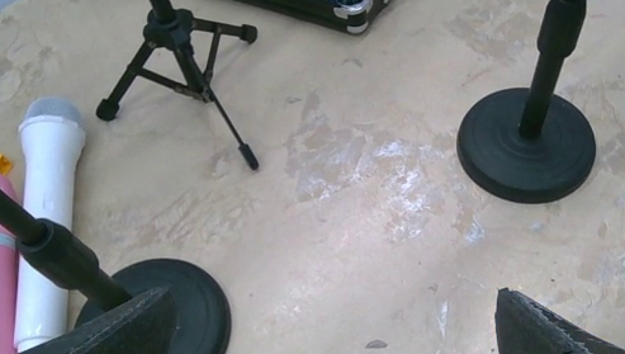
pixel (370, 34) depth estimate ... 538 mm.
depth of pixel (483, 80) ... 486 mm.
pixel (328, 298) or pixel (431, 152) in front ... Pixel (328, 298).
